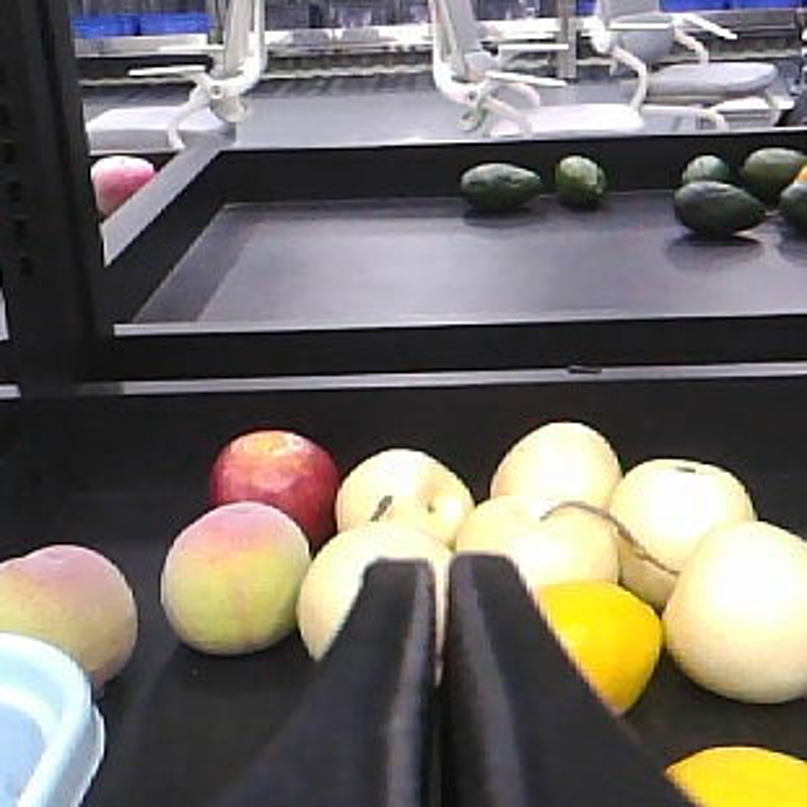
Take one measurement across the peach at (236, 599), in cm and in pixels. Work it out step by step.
Real span ≈ 7.4 cm
Opposite edges: (236, 504), (236, 652)
Span in the image = 652 − 504 = 148 px
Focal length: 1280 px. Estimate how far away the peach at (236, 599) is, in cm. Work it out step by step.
Depth = focal length × real span / span in the image = 1280 × 7.4 / 148 = 64.0 cm
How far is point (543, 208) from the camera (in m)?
1.501
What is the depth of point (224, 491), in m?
0.716
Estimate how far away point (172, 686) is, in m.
0.632
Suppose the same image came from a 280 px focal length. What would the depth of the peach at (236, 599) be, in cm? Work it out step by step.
Depth = focal length × real span / span in the image = 280 × 7.4 / 148 = 14.0 cm
